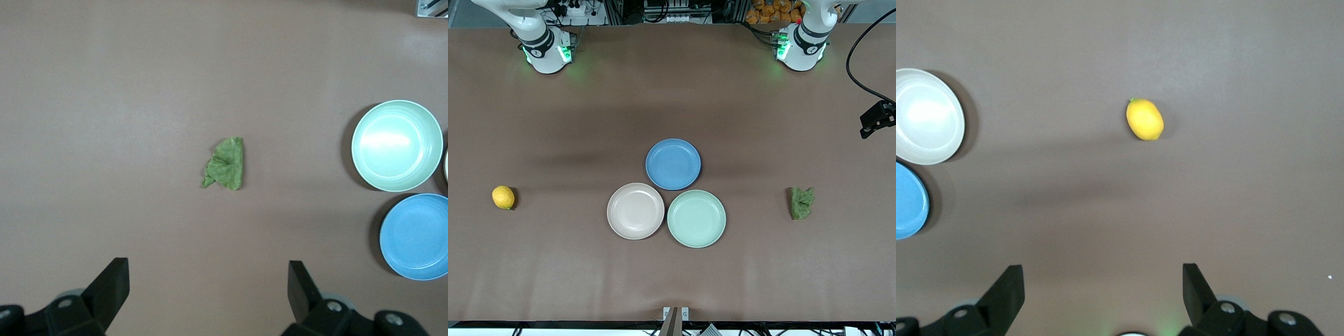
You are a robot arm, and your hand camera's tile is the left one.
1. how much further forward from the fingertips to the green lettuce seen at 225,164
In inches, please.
16.8 inches
